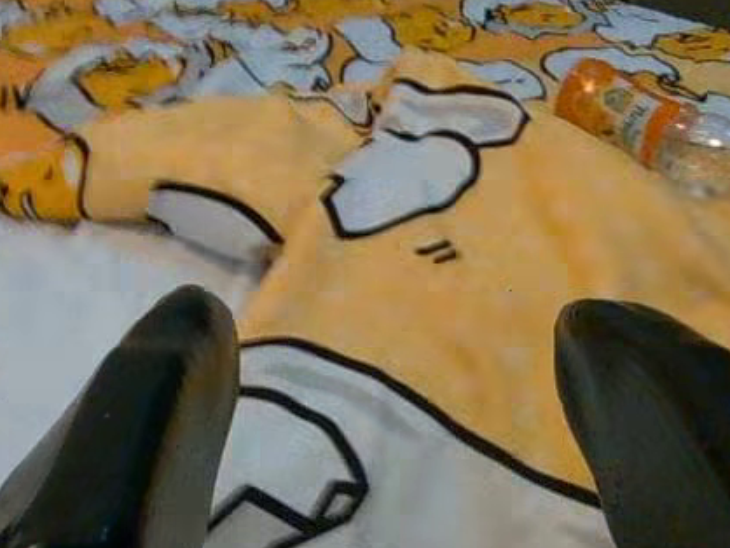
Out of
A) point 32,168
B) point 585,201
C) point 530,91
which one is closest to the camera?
point 585,201

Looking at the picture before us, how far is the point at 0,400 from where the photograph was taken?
33.5 centimetres

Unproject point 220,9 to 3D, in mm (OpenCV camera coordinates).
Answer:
(-174, -319, 854)

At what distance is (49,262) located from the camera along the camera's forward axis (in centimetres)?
42.4

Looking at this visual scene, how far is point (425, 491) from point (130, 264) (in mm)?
224

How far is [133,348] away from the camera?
0.263ft

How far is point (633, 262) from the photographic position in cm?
35.8

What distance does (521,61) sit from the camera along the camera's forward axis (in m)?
0.736

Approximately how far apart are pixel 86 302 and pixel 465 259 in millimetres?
208

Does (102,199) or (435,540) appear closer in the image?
(435,540)

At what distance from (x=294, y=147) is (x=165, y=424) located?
1.271 feet

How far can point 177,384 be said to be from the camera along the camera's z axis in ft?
0.243

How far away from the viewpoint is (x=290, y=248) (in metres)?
0.372

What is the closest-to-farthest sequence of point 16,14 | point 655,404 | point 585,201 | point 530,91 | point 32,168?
1. point 655,404
2. point 585,201
3. point 32,168
4. point 530,91
5. point 16,14

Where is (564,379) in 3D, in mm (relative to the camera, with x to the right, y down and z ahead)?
(30, 16, 108)

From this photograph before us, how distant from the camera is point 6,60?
69.0 centimetres

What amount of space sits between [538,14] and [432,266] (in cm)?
63.1

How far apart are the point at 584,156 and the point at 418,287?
0.427ft

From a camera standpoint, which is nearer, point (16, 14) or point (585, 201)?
point (585, 201)

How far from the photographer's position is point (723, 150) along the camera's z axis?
1.724ft

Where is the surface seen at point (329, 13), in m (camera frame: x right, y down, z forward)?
(-0.044, -0.313, 0.854)

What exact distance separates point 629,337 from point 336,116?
1.429ft

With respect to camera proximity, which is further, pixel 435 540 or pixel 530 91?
pixel 530 91
